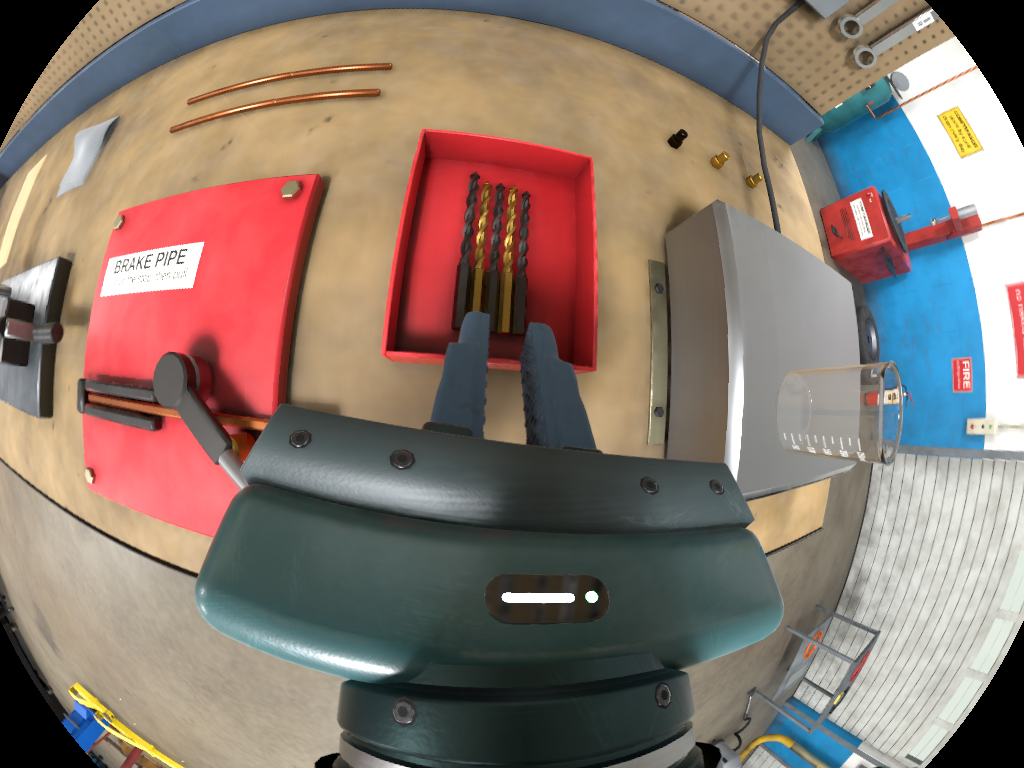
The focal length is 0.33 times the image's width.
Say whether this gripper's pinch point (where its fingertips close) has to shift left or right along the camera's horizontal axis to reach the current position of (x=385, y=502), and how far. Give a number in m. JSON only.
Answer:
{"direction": "left", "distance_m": 0.018}

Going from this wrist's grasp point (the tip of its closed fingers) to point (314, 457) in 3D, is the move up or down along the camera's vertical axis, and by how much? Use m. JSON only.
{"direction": "down", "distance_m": 0.034}

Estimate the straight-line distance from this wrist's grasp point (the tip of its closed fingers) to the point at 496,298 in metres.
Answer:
0.098

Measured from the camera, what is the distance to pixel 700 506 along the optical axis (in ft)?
0.209

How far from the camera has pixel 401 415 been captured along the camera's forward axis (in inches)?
9.23

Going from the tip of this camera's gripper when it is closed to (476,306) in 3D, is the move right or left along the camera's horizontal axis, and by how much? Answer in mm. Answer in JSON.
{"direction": "left", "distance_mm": 22}

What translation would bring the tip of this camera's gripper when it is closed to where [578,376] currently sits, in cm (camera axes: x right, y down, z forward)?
(5.5, 1.5, 11.2)

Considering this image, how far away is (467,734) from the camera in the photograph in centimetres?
2.2

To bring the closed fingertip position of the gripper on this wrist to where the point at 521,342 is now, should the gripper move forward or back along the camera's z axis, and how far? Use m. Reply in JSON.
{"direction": "forward", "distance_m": 0.100}

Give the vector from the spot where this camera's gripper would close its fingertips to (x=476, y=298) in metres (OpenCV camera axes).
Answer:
(-0.022, -0.040, 0.085)

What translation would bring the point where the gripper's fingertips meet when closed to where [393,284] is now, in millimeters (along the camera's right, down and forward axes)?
(-71, -41, 47)

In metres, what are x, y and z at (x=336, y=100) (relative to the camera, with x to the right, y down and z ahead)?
(-0.177, -0.286, 0.225)

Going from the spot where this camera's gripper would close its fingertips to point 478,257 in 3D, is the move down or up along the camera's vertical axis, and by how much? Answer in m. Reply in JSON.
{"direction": "up", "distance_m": 0.073}

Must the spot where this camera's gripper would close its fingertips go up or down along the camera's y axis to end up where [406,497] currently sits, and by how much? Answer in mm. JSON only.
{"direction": "down", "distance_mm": 40}

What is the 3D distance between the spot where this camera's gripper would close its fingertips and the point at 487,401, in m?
0.104

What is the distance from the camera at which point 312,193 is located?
0.205 metres

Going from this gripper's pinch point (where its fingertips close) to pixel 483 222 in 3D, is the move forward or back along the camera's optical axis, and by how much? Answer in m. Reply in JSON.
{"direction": "forward", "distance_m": 0.090}

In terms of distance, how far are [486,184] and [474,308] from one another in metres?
0.109
